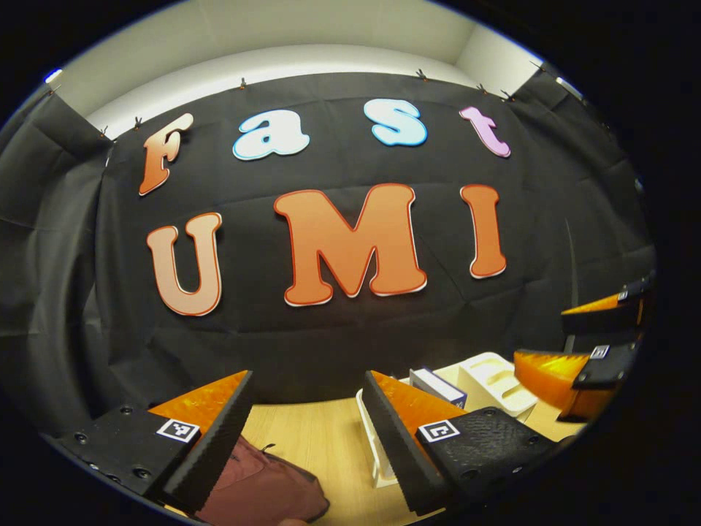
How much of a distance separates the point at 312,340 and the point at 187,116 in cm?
100.7

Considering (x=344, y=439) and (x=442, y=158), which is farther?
(x=442, y=158)

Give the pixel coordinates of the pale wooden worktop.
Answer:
(307, 446)

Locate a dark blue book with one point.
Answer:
(438,386)

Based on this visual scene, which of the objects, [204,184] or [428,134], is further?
[428,134]

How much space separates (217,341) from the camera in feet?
1.83

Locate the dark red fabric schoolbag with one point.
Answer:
(266, 490)

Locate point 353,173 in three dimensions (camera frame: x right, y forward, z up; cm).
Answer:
(1.6, 60.7, 28.1)

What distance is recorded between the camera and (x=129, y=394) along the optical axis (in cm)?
38.7

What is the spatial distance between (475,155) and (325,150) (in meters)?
0.54

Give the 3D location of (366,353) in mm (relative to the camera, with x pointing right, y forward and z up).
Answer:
(54, 624, -291)

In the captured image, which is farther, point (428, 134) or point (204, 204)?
point (428, 134)

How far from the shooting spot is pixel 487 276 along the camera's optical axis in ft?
2.12

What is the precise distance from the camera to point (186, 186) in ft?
1.81

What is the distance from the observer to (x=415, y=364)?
66.0cm

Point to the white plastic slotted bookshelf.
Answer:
(377, 453)

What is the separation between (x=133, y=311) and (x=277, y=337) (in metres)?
0.58

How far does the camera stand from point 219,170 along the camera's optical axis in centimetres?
55.8

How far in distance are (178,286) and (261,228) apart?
0.33 meters

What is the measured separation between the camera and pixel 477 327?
0.68 metres

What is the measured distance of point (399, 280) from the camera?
0.62 m
